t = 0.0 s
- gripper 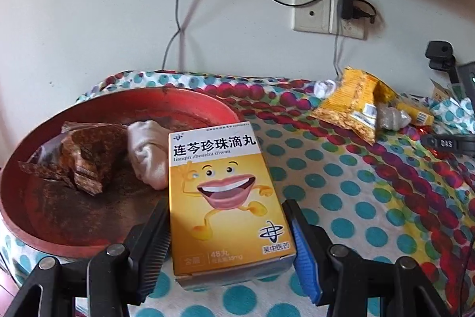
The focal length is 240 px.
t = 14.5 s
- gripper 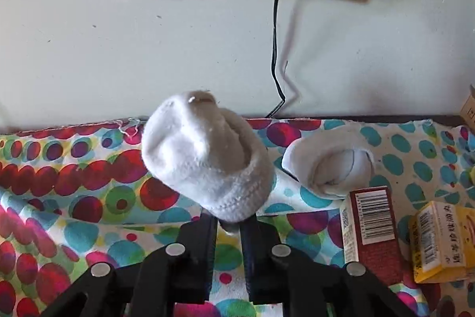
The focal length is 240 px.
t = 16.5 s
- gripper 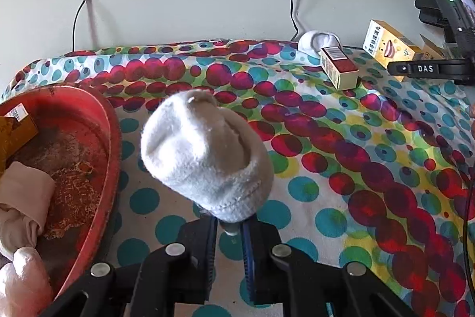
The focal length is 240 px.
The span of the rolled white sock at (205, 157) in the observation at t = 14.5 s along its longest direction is 2.2 inches.
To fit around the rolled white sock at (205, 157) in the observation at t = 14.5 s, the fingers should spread 1.5 inches.
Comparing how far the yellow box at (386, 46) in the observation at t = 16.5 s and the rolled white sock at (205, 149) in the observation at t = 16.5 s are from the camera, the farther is the yellow box.
